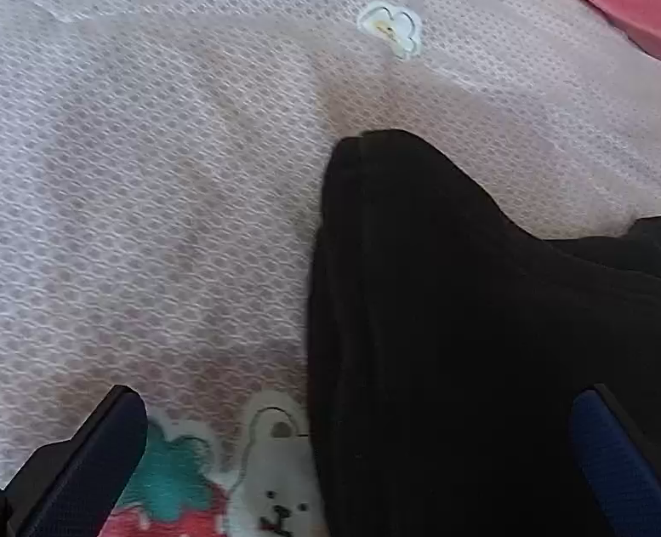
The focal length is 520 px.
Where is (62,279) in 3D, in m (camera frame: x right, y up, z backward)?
(-0.072, -0.003, -0.128)

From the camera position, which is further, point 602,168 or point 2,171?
point 602,168

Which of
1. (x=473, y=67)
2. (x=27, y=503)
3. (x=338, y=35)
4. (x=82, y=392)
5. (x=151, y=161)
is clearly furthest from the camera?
(x=473, y=67)

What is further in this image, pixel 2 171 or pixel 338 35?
pixel 338 35

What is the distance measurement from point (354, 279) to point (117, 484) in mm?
73

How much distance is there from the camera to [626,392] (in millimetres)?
140

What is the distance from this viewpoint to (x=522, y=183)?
0.204 m

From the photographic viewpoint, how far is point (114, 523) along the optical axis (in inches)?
4.12

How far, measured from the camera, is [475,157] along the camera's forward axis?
20.2 centimetres

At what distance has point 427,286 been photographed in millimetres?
130

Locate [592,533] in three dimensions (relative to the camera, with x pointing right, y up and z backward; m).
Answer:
(0.067, -0.070, -0.111)

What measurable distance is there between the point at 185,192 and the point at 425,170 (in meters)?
0.071

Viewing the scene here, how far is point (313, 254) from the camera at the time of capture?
0.154 metres

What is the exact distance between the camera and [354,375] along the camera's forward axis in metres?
0.120

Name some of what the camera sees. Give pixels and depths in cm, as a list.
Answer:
- bed [33,151]: 14.0 cm
- black garment [509,389]: 12.6 cm

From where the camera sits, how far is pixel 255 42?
7.48 inches

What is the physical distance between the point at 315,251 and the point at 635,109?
9.53 inches
